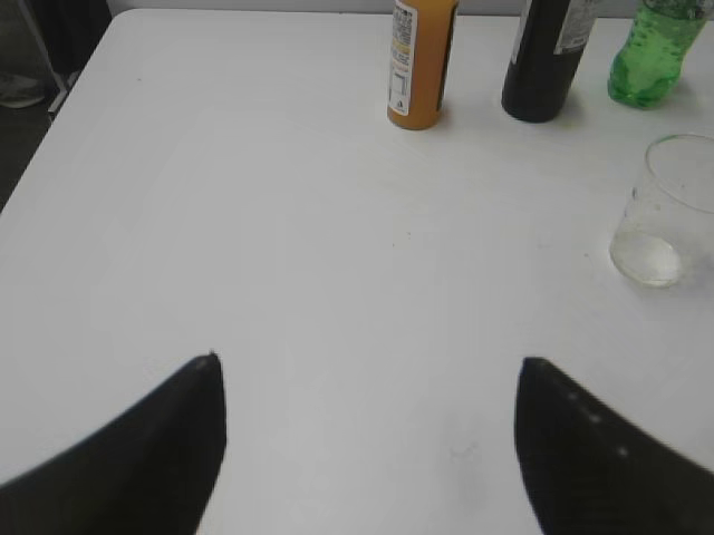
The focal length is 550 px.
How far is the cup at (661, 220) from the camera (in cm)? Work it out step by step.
Physical span: about 10.0 cm
Edges: (661, 139), (661, 287)
Apparent span = 287 - 139 = 148 px
Distance from the camera = focal length * physical span / apparent span = 550 * 10.0 / 148 = 37.2 cm
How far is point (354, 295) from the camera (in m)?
0.368
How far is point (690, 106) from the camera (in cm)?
51.6
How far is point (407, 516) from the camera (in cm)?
28.2
